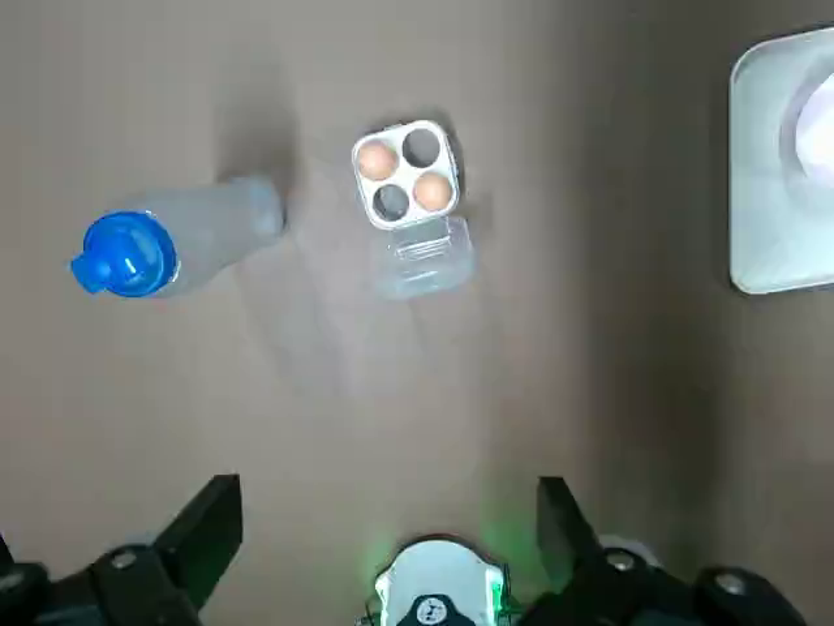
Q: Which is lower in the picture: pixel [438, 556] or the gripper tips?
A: Pixel [438, 556].
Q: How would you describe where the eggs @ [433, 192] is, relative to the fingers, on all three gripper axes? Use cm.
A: 1.6 cm to the right, 13.6 cm up, 39.7 cm forward.
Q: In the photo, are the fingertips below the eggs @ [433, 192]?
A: Yes.
